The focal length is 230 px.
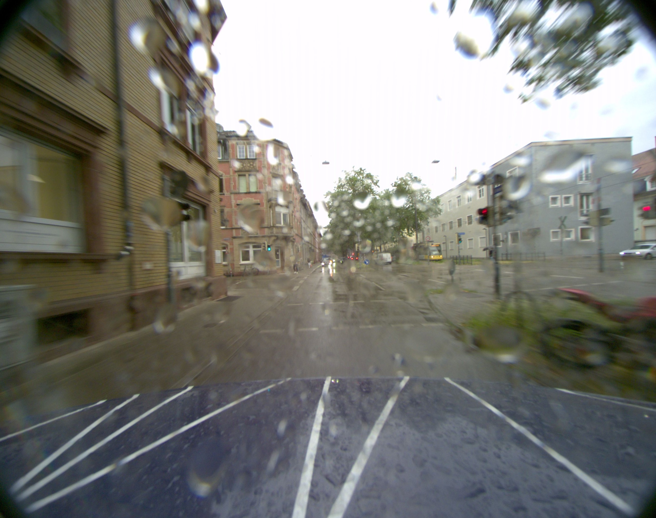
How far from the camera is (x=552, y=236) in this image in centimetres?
2584

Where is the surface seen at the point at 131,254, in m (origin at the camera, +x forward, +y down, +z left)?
(5.01, -0.15, 4.30)

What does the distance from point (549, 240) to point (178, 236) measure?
34.8 m

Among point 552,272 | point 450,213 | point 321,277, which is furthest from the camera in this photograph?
point 450,213

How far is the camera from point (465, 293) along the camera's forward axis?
8.98 metres

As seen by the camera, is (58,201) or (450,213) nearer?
(58,201)

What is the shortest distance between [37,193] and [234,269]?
1877 centimetres

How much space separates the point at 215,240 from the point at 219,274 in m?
1.31

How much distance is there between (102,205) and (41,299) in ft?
6.33

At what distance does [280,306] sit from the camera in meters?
8.40

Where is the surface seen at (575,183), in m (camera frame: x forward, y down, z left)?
(25.72, -8.74, -27.44)

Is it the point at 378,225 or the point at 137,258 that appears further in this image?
the point at 378,225

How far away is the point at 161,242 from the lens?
17.8 ft

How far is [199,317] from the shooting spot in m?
6.39

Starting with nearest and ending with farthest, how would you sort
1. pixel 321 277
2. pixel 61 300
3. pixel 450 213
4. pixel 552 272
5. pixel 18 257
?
pixel 18 257 → pixel 61 300 → pixel 552 272 → pixel 321 277 → pixel 450 213

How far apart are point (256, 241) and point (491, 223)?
64.3 feet

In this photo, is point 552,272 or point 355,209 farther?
point 355,209

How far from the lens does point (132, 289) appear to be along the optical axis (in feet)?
16.3

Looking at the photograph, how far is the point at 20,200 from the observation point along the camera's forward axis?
3442 millimetres

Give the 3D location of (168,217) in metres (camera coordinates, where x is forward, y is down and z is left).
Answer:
(5.30, -1.00, 3.71)

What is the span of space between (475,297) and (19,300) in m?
10.7

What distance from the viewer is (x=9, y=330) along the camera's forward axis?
9.07 feet

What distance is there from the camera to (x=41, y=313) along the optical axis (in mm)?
3439
